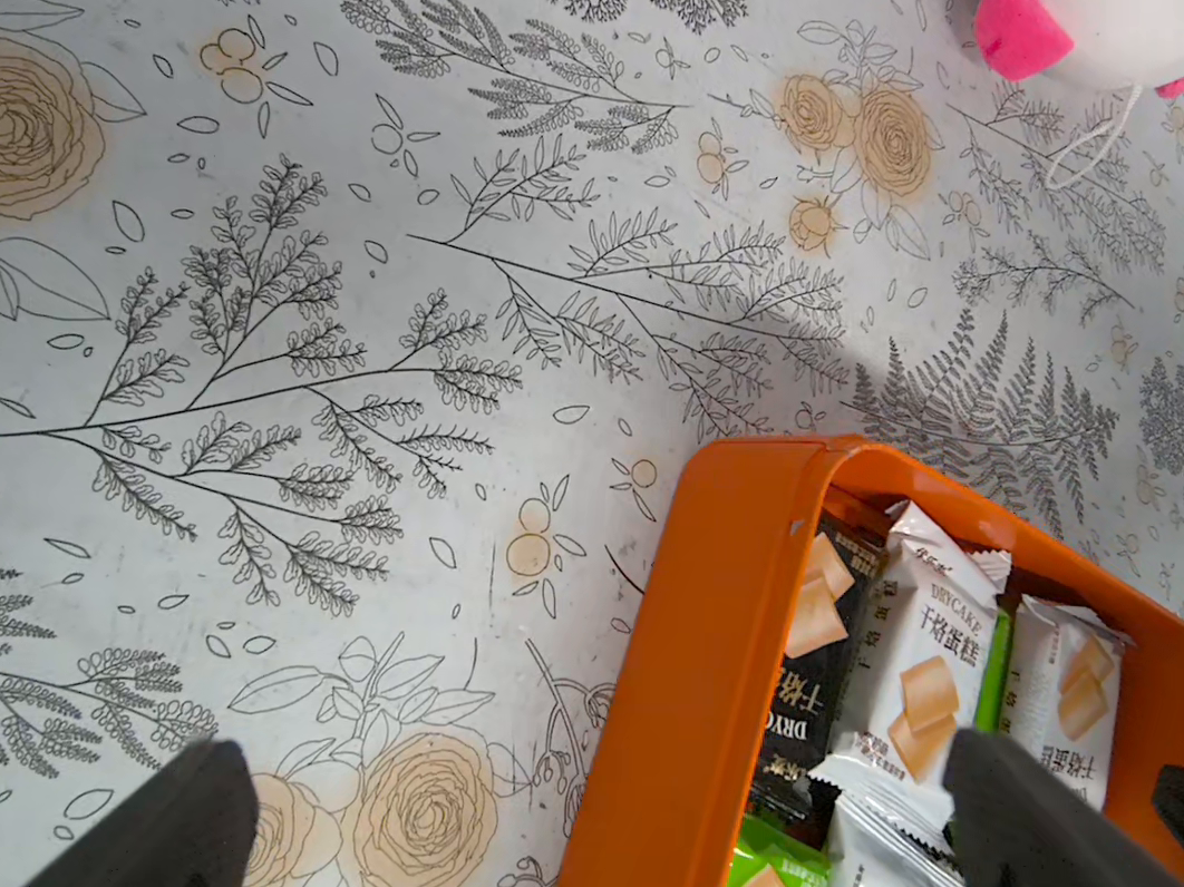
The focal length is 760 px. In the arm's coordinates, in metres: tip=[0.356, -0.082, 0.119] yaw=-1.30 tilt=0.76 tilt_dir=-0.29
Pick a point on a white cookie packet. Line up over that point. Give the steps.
White cookie packet: pixel (909, 703)
Spot straight below the gripper: (390, 618)
Offset right in the image ~ 0.142 m
Offset up in the image ~ -0.028 m
Image right, in the arm's axes = (cos(yaw), sin(yaw)) = (cos(-1.30), sin(-1.30)) = (0.267, -0.964)
Image up, in the arm's axes = (-sin(yaw), cos(yaw)) = (0.964, 0.267)
Move = offset right * image right + offset up * image up = 0.142 * (0.267, -0.964) + (-0.028) * (0.964, 0.267) = (0.011, -0.144) m
Goal = tip + move = (0.356, -0.082) + (0.011, -0.144) = (0.367, -0.226) m
Distance to move = sqrt(0.011**2 + (-0.144)**2) = 0.144 m
Already lined up (within 0.02 m)? 0.144 >= 0.02, so no
